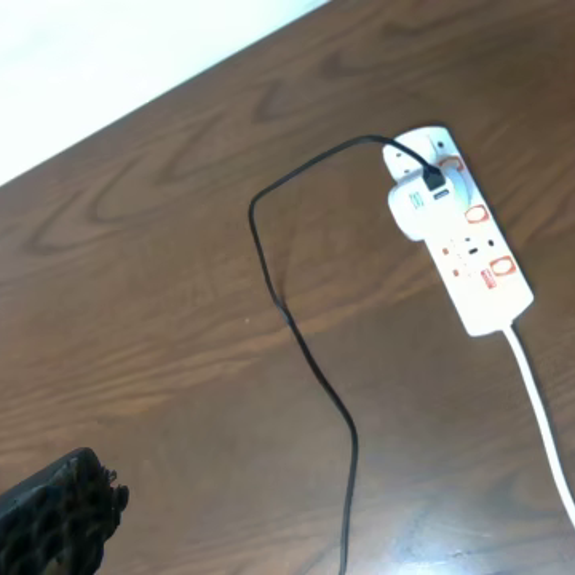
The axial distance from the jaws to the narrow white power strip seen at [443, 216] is 37.1 centimetres.
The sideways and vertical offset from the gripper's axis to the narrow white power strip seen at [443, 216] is 8.1 centimetres right and 6.4 centimetres down.
